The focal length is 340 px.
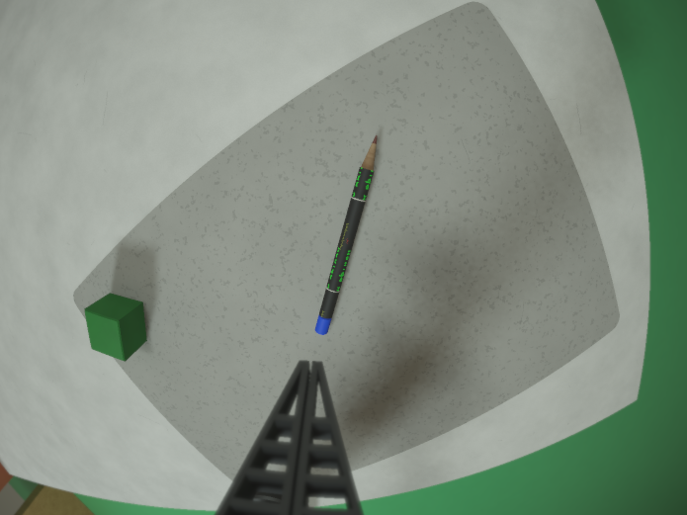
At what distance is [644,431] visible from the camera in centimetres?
112.0

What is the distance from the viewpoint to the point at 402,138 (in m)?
0.21

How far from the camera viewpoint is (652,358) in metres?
0.99

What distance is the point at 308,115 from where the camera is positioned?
21.3 cm

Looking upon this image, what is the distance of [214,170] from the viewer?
226 millimetres

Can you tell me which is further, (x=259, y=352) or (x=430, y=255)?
(x=259, y=352)

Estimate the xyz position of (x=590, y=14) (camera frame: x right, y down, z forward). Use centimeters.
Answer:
(19.9, -19.6, 17.3)

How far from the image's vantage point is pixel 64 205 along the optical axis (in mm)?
238

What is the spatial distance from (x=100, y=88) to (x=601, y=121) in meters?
0.41

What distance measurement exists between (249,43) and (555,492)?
2073 millimetres

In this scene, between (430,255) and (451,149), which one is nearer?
(451,149)

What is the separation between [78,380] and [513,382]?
462 mm

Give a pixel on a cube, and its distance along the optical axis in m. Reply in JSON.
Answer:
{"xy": [116, 325], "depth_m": 0.222}

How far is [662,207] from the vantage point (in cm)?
82.3

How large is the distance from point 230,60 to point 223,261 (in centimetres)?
14.7

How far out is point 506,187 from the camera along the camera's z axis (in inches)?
8.63

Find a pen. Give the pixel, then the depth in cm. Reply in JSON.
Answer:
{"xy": [346, 240], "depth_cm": 22.5}

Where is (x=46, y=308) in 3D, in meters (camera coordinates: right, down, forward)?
(-0.325, 0.057, 0.272)
